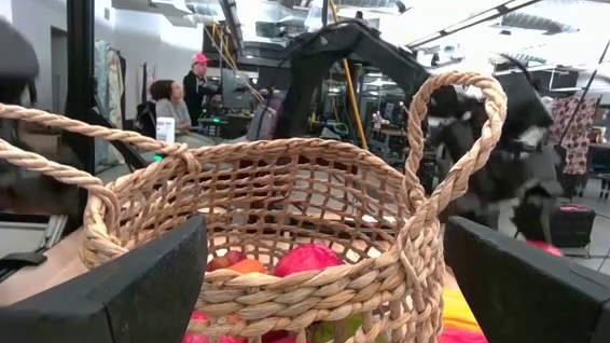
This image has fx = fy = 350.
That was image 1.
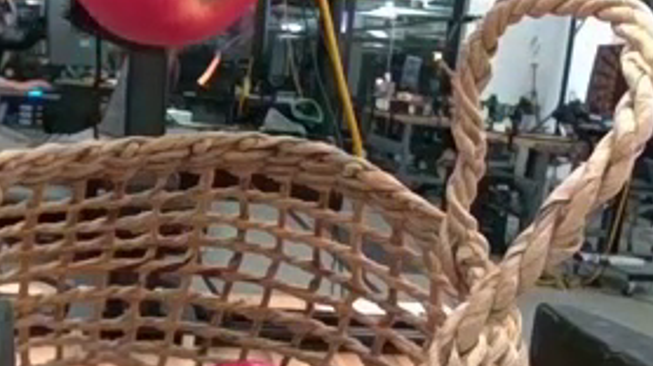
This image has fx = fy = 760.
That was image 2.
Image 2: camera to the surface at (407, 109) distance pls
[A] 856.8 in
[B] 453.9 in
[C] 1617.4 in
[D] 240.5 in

[D] 240.5 in

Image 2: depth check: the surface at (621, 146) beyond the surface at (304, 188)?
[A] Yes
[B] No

[B] No

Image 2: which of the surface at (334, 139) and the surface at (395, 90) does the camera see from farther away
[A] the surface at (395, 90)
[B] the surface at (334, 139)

[A] the surface at (395, 90)

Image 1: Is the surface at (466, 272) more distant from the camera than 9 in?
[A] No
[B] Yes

[A] No

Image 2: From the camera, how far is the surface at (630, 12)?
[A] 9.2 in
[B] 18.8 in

[A] 9.2 in

